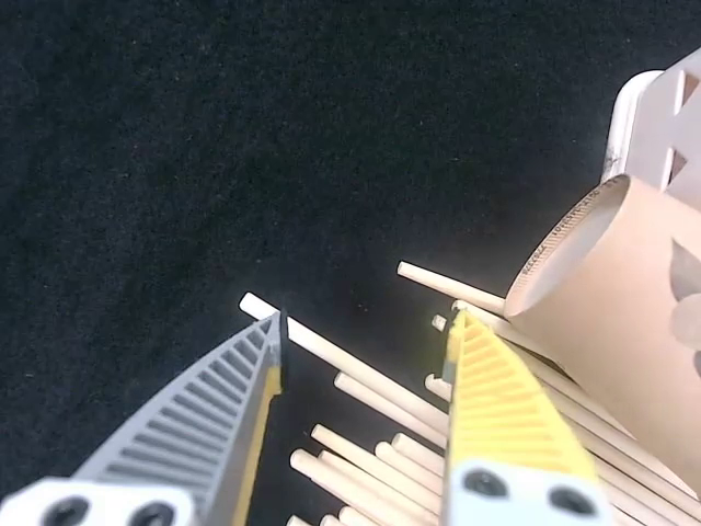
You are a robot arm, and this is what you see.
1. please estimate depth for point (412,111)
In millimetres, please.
Around 178 millimetres.
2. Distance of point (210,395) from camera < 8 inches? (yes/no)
Yes.
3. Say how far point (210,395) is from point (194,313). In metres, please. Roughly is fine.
Around 0.07 metres.
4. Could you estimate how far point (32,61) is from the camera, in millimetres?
Around 163 millimetres.
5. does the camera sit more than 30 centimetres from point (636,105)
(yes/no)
No.
